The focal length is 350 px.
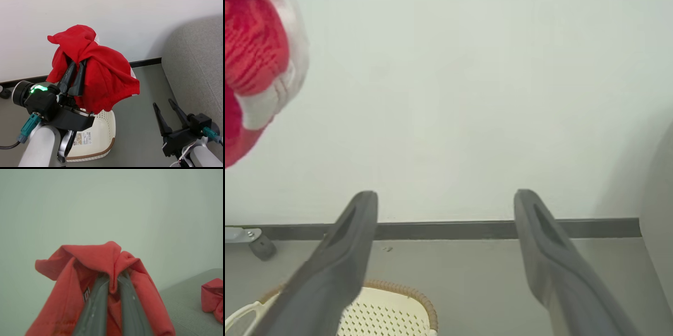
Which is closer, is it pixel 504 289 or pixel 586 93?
pixel 586 93

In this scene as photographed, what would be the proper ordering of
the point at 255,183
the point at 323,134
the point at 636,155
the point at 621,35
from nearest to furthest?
the point at 621,35, the point at 636,155, the point at 323,134, the point at 255,183

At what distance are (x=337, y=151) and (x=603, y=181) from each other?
1.711ft

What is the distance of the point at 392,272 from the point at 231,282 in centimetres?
40.9

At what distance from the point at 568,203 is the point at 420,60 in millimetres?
384

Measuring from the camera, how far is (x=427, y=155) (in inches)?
26.68

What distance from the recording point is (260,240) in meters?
0.849

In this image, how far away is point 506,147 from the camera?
2.073ft

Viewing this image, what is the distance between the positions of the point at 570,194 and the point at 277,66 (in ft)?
2.040

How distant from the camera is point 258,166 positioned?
2.583 ft

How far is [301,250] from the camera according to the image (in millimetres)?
863

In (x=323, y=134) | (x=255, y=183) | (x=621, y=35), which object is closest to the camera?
(x=621, y=35)

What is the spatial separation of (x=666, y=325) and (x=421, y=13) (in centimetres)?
62.2

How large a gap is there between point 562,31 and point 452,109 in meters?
0.212

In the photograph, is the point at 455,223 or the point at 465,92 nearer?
the point at 465,92

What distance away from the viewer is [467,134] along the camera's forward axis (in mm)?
634

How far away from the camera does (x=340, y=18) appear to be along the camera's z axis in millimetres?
570

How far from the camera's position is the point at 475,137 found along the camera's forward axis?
0.633m

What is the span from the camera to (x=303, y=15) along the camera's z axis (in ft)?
1.899

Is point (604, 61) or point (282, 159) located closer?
point (604, 61)

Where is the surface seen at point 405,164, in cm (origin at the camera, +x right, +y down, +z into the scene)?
(-8.7, -0.6, 70.3)

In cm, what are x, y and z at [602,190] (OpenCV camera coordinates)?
(28.9, 4.2, 63.8)

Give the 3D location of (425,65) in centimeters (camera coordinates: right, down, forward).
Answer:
(-3.7, -16.6, 58.1)
